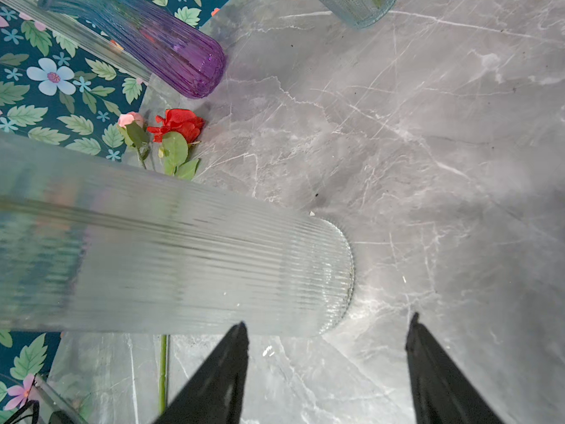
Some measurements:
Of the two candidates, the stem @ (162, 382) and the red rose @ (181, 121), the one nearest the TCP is the stem.
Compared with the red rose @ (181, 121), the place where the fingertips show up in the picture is lower.
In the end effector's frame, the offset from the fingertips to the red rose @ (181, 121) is 0.218 m left, 0.039 m down and 0.373 m forward.
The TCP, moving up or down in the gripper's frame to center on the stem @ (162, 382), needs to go 0.239 m down.
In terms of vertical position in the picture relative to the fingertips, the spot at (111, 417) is further down.
